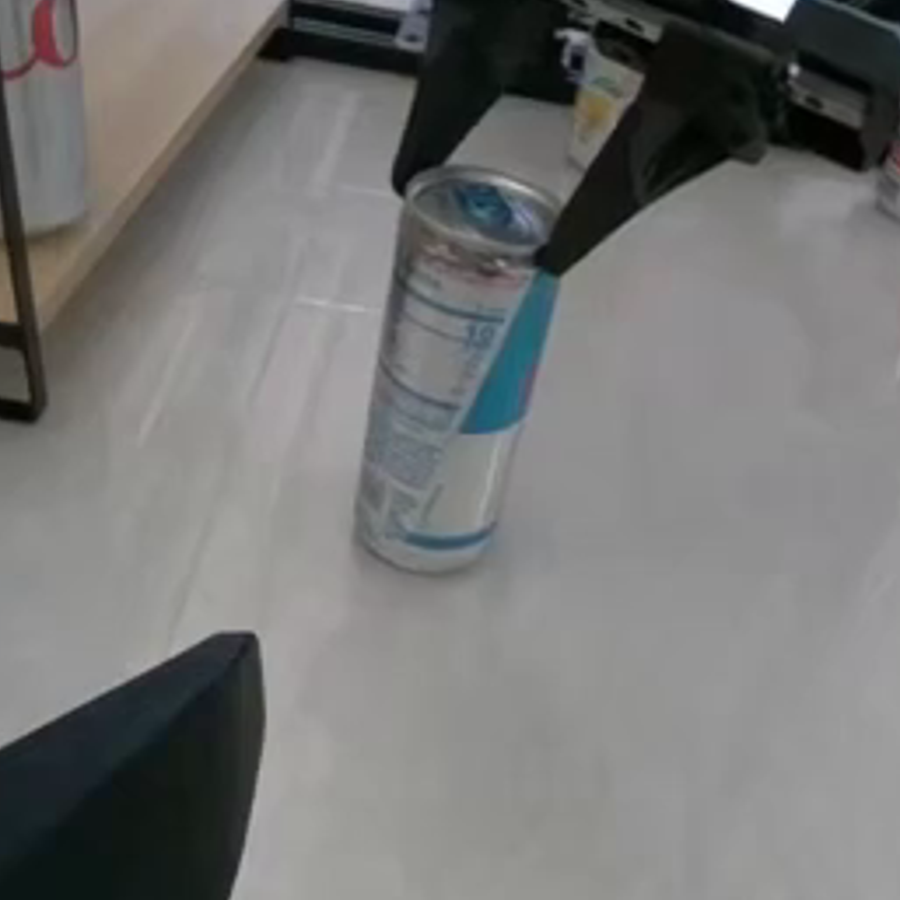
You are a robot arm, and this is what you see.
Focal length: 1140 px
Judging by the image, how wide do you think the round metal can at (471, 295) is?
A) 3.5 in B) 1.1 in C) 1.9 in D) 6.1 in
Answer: C)
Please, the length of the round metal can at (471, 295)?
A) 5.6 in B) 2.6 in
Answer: A)
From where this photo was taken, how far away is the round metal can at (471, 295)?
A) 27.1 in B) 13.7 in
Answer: B)
